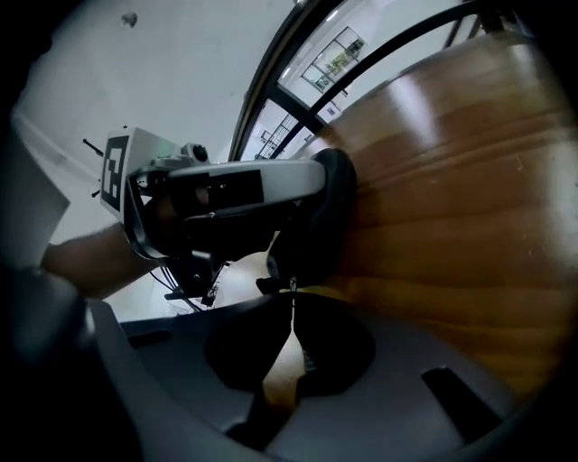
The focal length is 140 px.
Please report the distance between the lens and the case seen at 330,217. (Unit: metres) 0.095 m or so.
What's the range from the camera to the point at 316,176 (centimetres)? Maybe 10.1 cm.
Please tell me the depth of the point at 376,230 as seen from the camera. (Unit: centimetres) The camera is 10.2 cm from the point at 376,230.
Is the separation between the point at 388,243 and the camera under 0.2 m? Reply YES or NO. YES
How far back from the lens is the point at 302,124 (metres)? 0.459 m from the camera.
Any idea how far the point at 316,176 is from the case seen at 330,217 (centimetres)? roughly 3.4 cm
